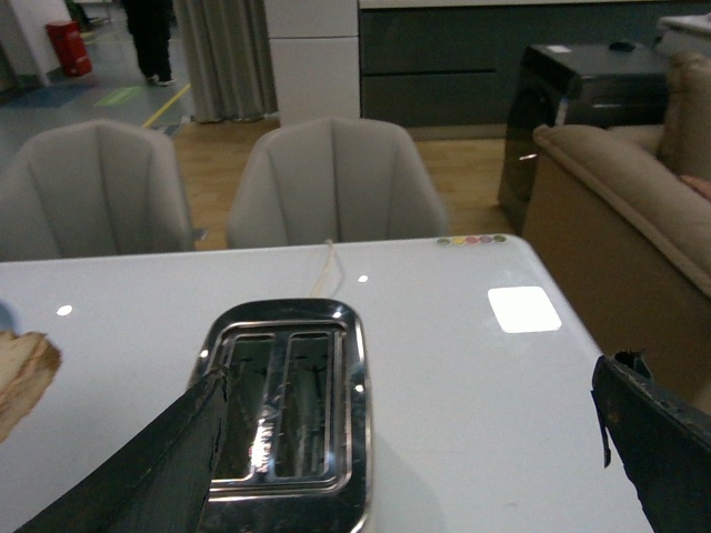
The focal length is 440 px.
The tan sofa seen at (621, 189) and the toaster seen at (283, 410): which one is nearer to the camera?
the toaster
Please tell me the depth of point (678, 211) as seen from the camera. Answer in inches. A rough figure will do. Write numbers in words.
forty-two inches
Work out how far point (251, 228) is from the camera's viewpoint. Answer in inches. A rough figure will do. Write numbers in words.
thirty-six inches
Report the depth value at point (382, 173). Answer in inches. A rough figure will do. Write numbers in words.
thirty-nine inches
